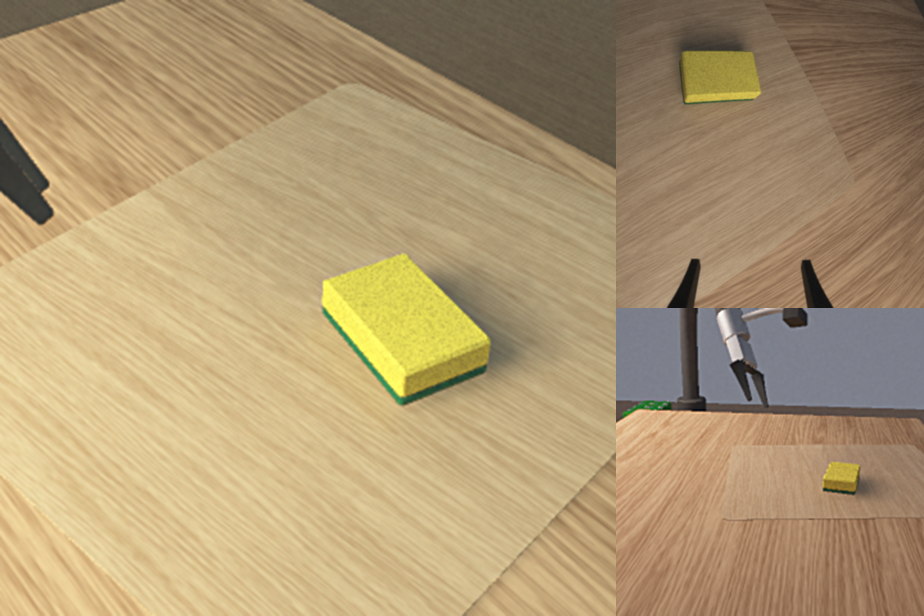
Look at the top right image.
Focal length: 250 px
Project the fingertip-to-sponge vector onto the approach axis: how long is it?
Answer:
16.8cm.
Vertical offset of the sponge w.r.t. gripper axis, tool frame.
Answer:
9.7cm up.
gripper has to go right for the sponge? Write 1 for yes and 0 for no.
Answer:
0
